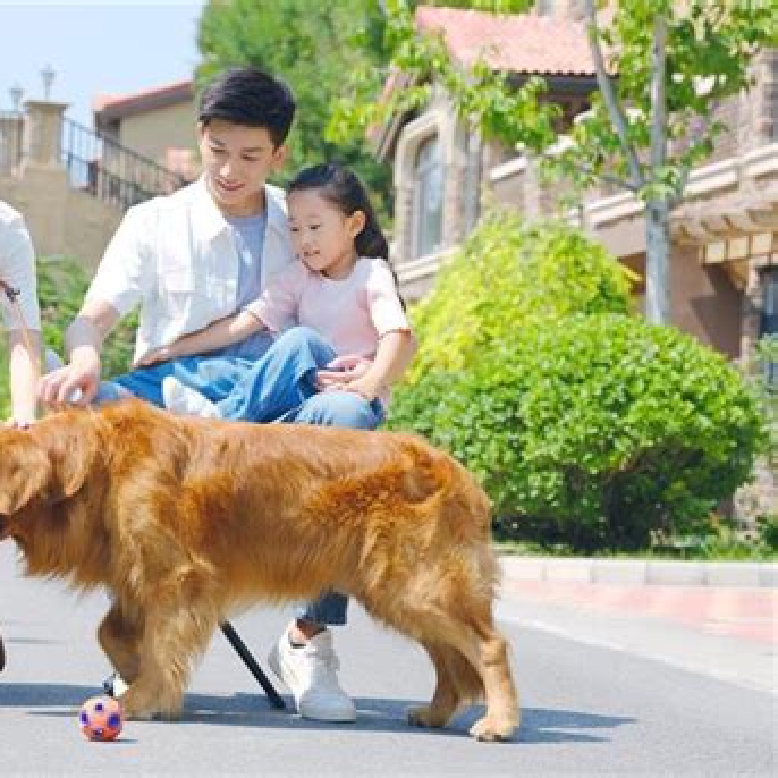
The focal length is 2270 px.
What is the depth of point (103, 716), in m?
6.48
